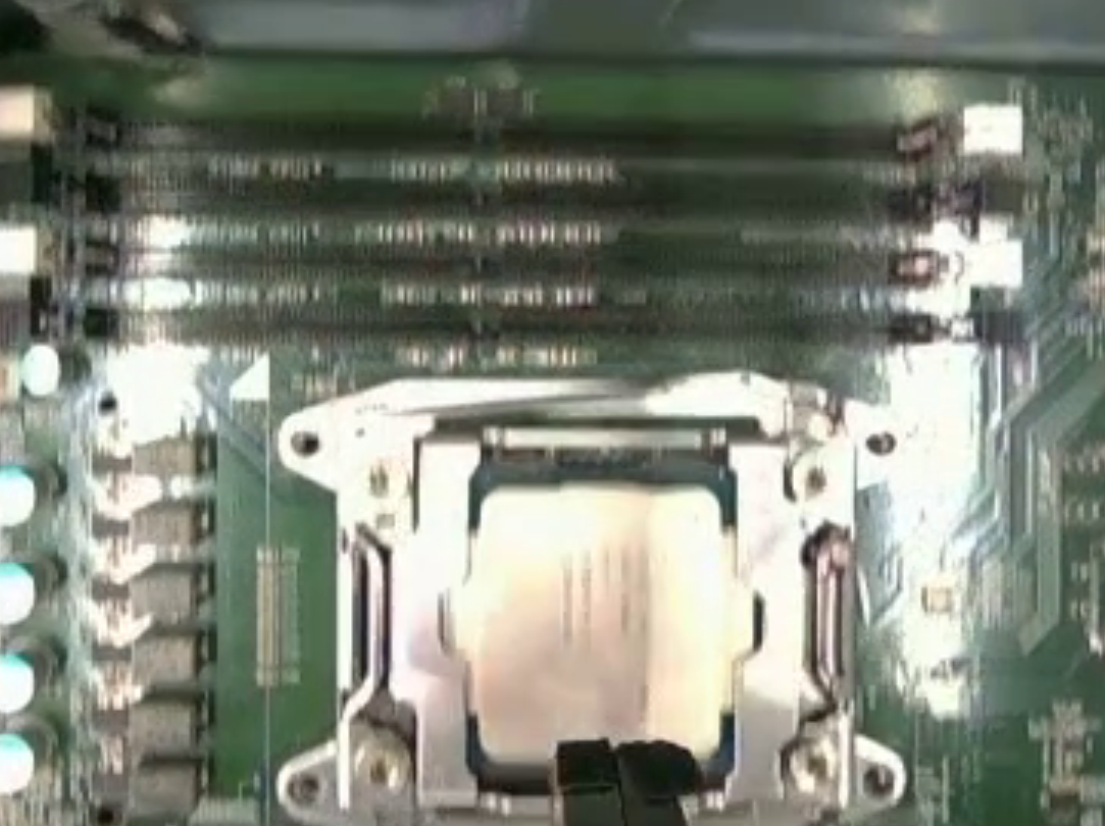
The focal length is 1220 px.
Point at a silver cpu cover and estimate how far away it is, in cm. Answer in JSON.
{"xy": [580, 561], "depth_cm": 19.1}
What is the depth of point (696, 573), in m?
0.19
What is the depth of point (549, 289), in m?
0.20
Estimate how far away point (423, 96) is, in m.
0.20
